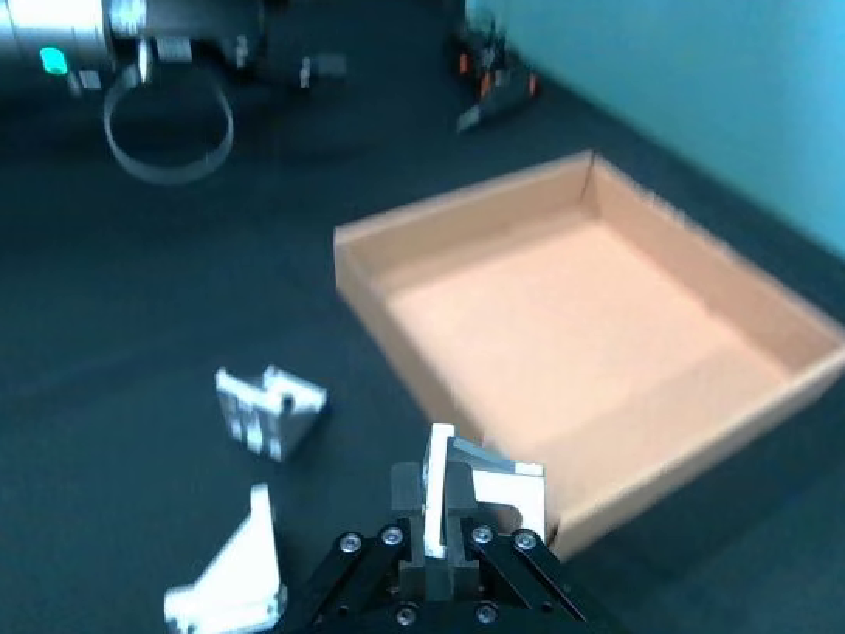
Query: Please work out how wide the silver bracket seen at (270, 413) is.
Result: about 0.050 m
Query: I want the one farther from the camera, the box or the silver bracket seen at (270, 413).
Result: the box
